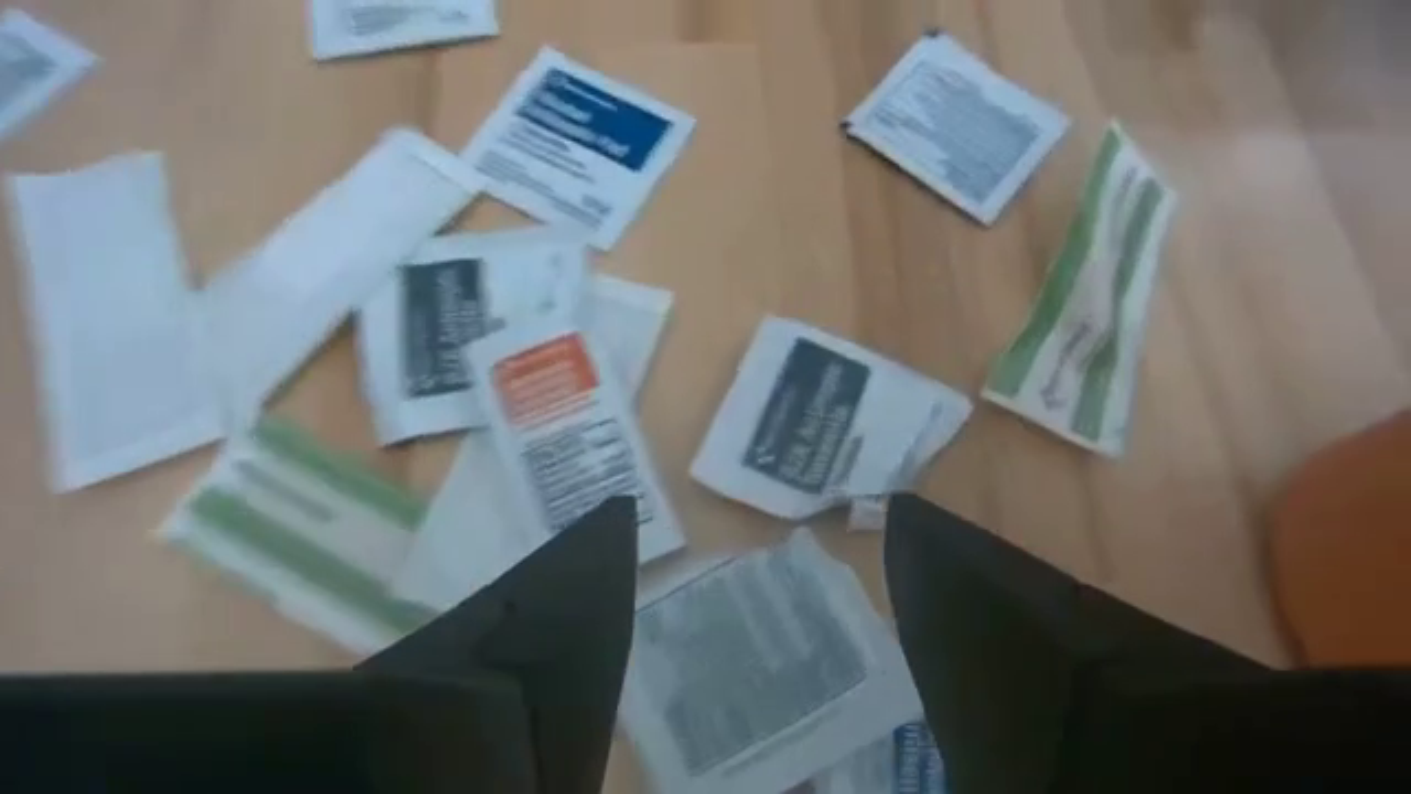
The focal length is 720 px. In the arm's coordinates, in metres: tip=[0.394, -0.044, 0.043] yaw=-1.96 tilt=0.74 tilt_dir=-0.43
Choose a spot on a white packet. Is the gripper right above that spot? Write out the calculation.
White packet: at (128, 404)
Going straight down, the gripper lands at: (740, 568)
Offset right in the image ≈ -0.142 m
Offset up in the image ≈ 0.036 m
Image right, in the arm's axes = (cos(yaw), sin(yaw)) = (cos(-1.96), sin(-1.96)) = (-0.379, -0.925)
Image up, in the arm's axes = (-sin(yaw), cos(yaw)) = (0.925, -0.379)
Move = offset right × image right + offset up × image up = -0.142 × (-0.379, -0.925) + 0.036 × (0.925, -0.379) = (0.087, 0.118) m
Target = tip + move = (0.394, -0.044) + (0.087, 0.118) = (0.481, 0.074) m
Distance to move = √(0.087² + 0.118²) = 0.147 m
Lined up (within 0.02 m)? 0.147 ≥ 0.02, so no
